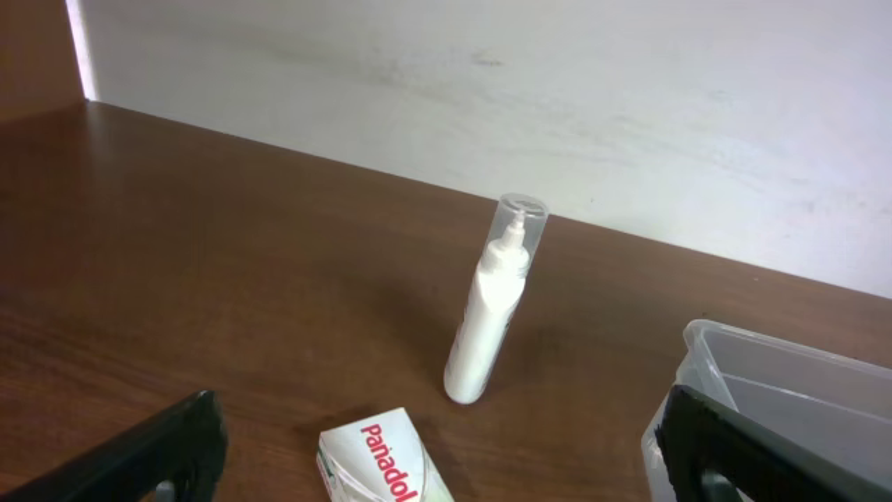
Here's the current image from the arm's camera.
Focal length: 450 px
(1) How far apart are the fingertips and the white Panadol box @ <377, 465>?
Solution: 156 millimetres
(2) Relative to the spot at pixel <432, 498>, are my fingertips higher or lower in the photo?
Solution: higher
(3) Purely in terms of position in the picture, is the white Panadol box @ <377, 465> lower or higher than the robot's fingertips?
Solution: lower
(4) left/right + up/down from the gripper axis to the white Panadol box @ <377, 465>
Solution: 35 millimetres left and 125 millimetres down
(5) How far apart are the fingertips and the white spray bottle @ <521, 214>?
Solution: 175 millimetres
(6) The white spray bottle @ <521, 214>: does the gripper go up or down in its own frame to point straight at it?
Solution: down
